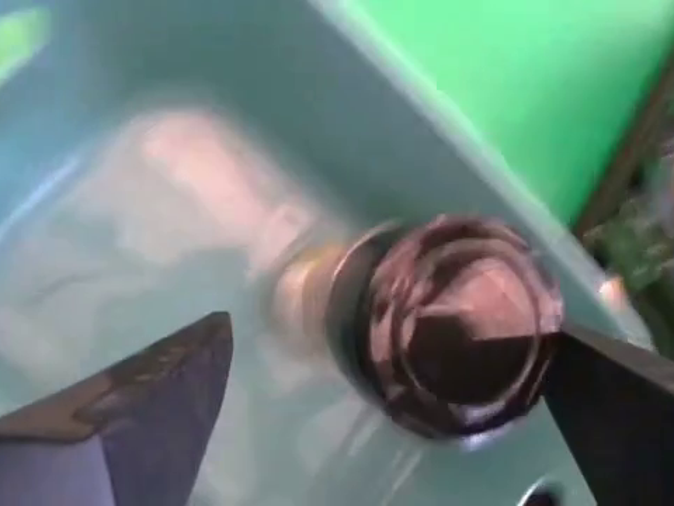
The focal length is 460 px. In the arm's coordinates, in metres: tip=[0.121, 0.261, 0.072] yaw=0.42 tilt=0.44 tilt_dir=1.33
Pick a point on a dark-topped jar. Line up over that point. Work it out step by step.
Dark-topped jar: at (451, 322)
Spot straight below the gripper: (389, 331)
Offset right in the picture ≈ 0.002 m
Offset up in the picture ≈ 0.005 m
Picture right, in the arm's axes = (cos(yaw), sin(yaw)) = (cos(0.42), sin(0.42)) = (0.913, 0.408)
Picture up, in the arm's axes = (-sin(yaw), cos(yaw)) = (-0.408, 0.913)
Move = offset right · picture right + offset up · picture up = 0.002 · (0.913, 0.408) + 0.005 · (-0.408, 0.913) = (0.000, 0.005) m
New position = tip + move = (0.121, 0.261) + (0.000, 0.005) = (0.121, 0.266) m
Length of the move = √(0.000² + 0.005²) = 0.005 m
Lined up before the move (within 0.02 m)? 0.005 < 0.02, so yes
